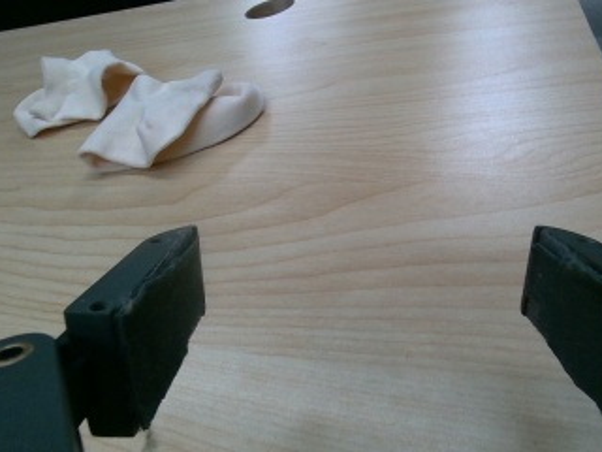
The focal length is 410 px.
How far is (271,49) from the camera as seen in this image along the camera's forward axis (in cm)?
32.0

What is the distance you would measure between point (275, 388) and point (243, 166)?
0.407 feet

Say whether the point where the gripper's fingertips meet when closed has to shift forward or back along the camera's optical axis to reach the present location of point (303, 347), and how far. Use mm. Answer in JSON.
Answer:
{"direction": "forward", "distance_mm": 25}

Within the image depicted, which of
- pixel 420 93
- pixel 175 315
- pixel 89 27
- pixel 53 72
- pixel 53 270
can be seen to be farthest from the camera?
pixel 89 27

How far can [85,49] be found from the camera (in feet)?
1.49

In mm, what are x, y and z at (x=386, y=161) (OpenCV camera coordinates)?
(41, -31, 191)

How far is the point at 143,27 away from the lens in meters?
0.46

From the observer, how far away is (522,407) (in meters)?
0.10

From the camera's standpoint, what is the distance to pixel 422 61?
0.25 meters

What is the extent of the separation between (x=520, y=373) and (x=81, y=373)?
10.8 cm

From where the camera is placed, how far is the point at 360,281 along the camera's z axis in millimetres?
148

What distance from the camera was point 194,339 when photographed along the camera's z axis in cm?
15.0

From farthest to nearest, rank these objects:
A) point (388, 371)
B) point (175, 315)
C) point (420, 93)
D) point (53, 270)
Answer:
point (420, 93) > point (53, 270) > point (388, 371) > point (175, 315)

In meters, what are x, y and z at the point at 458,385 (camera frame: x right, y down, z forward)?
(0.045, 0.046, 0.114)

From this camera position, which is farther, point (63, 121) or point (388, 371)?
point (63, 121)

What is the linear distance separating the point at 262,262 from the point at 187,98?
0.407 feet

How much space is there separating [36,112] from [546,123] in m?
0.34

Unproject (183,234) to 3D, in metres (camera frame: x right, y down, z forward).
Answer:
(-0.026, 0.002, 0.092)

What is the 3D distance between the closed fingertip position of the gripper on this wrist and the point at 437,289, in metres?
0.04

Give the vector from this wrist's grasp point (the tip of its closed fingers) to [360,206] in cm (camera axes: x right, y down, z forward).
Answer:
(0.9, -1.5, 6.3)

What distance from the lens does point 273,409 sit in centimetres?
12.5

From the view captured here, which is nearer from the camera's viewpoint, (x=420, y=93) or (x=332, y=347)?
(x=332, y=347)

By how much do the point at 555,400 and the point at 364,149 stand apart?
13.4 centimetres

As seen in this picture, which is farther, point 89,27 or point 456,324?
point 89,27

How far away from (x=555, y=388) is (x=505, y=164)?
0.315 feet

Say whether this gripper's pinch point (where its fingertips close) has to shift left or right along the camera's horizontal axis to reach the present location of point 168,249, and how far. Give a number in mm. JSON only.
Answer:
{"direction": "left", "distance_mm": 44}

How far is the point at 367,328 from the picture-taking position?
5.29 inches
